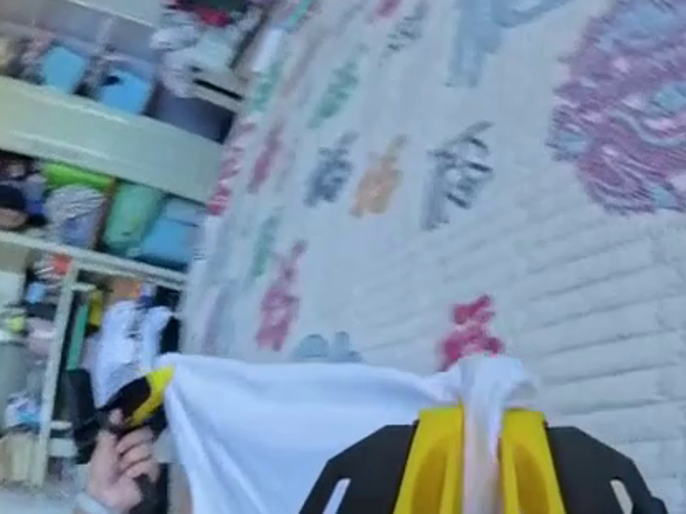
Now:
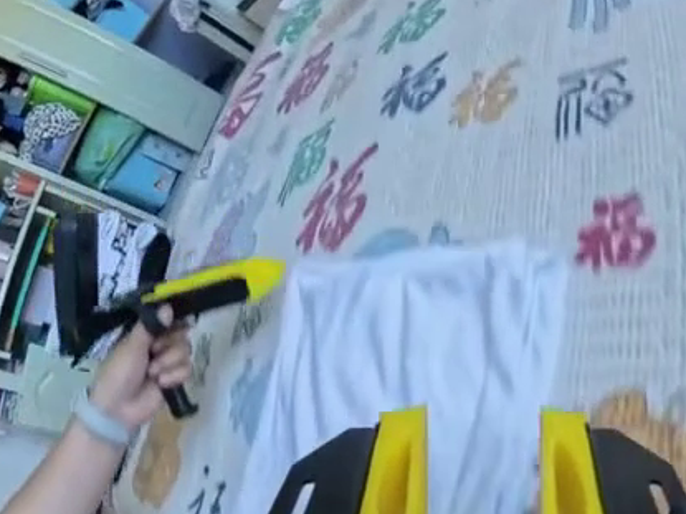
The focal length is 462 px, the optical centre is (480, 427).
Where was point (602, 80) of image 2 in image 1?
[464, 152]
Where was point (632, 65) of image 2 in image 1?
[493, 127]
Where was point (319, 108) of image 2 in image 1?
[274, 190]
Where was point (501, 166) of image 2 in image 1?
[385, 266]
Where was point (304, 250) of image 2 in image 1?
[260, 347]
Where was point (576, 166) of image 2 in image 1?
[440, 263]
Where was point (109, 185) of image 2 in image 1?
[140, 252]
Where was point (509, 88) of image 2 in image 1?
[396, 170]
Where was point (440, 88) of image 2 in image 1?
[346, 173]
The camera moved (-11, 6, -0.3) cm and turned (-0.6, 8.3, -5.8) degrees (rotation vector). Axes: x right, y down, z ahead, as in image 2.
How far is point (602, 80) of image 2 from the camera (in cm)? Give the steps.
Match in image 1: (464, 152)
Lens distortion: too large to triangulate
Estimated depth ≈ 25.5 cm
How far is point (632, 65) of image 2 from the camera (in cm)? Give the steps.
Match in image 1: (493, 127)
Lens distortion: too large to triangulate
Estimated depth ≈ 24.4 cm
